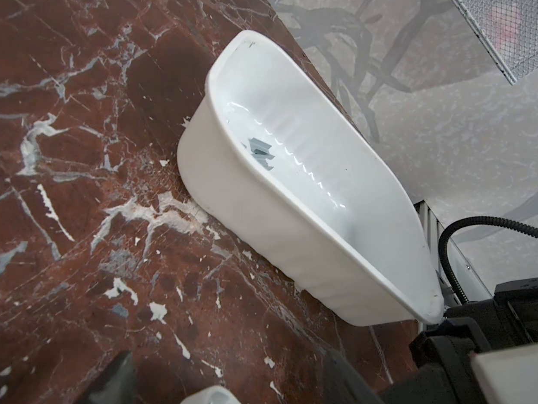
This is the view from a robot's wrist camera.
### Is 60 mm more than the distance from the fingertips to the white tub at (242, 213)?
no

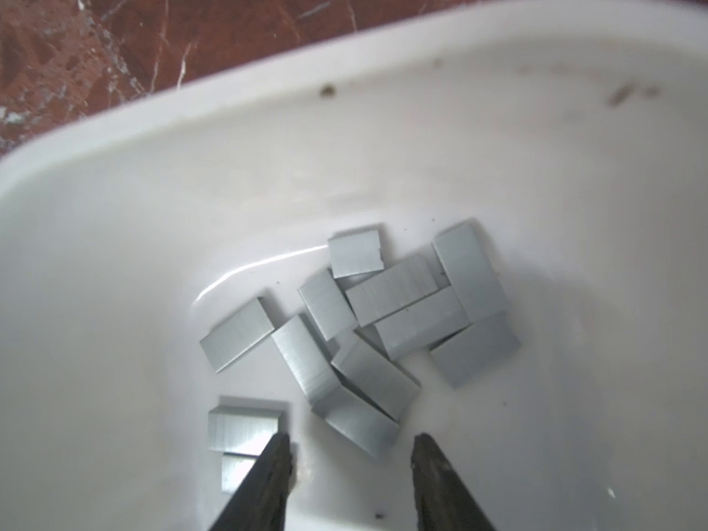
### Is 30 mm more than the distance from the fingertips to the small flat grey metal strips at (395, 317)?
no

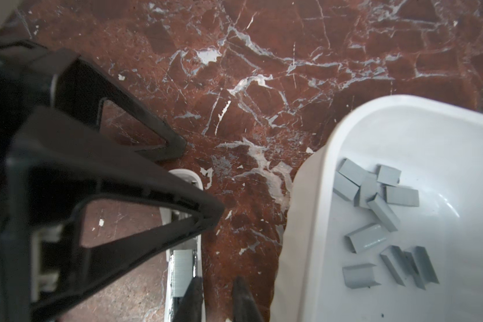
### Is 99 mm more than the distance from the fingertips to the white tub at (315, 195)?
yes

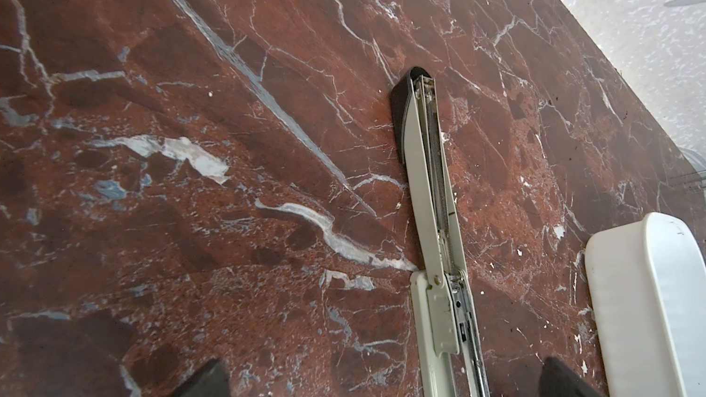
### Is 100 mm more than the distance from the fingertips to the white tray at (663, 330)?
no

